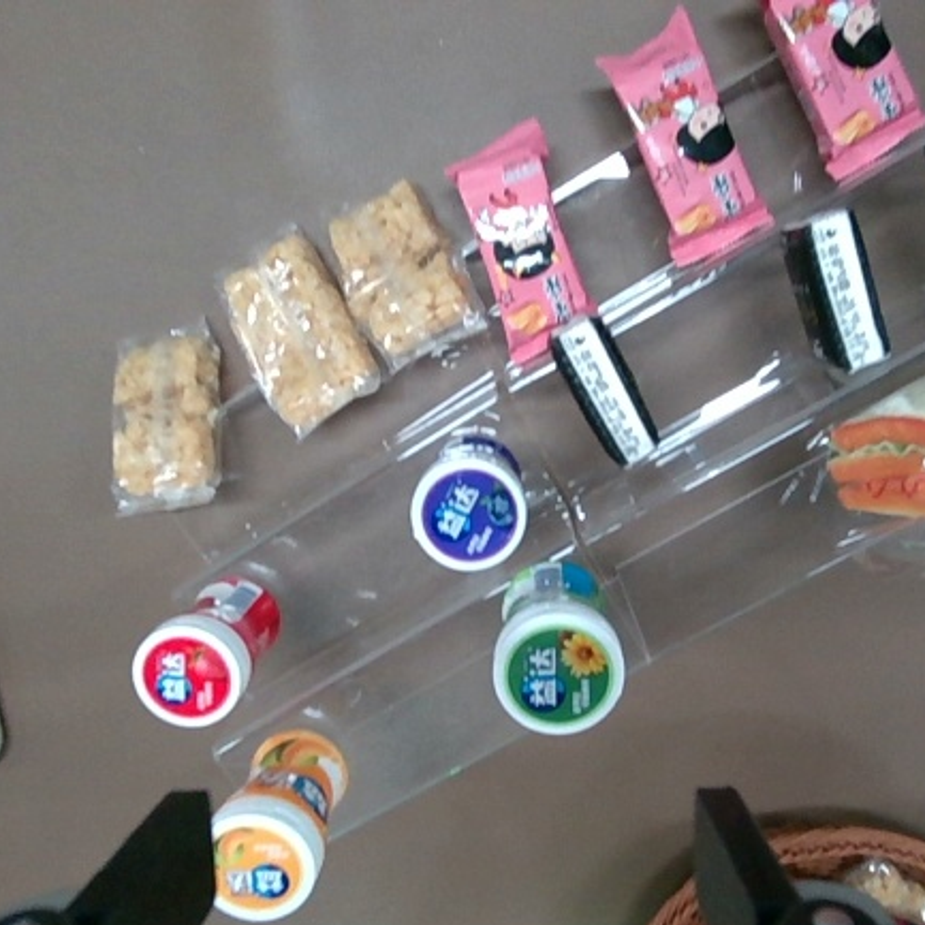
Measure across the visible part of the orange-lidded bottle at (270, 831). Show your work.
Actual size: about 9.5 cm
Opposite edges: (243, 919), (303, 729)
Apparent size = sqrt((303 - 243)^2 + (919 - 729)^2) = 199 px
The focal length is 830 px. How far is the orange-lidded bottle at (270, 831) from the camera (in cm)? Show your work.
Distance = focal length * actual size / apparent size = 830 * 9.5 / 199 = 39.6 cm
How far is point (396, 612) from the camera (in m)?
0.580
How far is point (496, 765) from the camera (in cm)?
61.0
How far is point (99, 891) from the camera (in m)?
0.107
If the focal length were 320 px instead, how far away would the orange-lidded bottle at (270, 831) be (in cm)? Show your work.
Distance = focal length * actual size / apparent size = 320 * 9.5 / 199 = 15.3 cm
